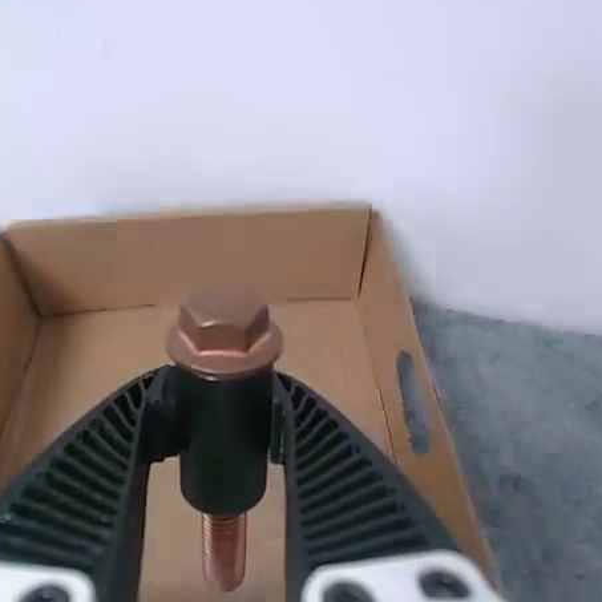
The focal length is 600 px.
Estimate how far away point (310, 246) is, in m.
0.32
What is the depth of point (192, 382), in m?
0.12
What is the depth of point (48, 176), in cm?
35.5
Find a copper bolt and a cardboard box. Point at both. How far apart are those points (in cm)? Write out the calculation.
Copper bolt: at (225, 532), depth ≈ 13.8 cm
Cardboard box: at (72, 312), depth ≈ 34.0 cm
Offset across the image ≈ 10.5 cm
Depth offset = 34.0 - 13.8 = 20.2 cm
Distance = √(offset across the image² + depth offset²) = √(10.5² + 20.2²) = 22.8 cm
